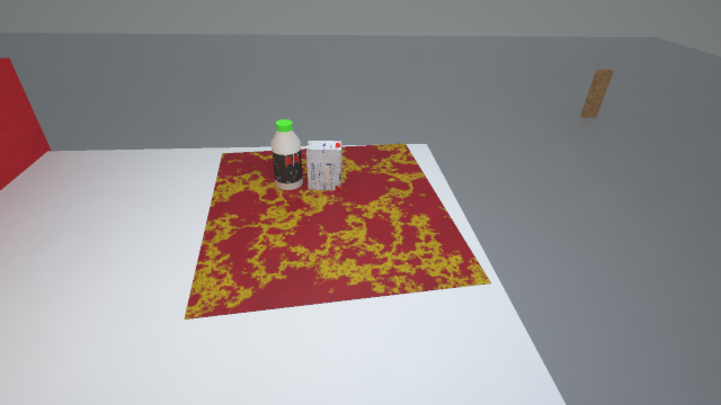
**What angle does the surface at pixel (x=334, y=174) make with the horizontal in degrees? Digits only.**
90

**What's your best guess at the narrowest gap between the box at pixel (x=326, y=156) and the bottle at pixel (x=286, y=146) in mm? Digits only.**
14

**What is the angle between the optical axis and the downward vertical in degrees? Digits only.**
56

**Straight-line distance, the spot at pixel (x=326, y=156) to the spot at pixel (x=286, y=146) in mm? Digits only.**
76

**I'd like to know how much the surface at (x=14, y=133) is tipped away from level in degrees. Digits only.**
90

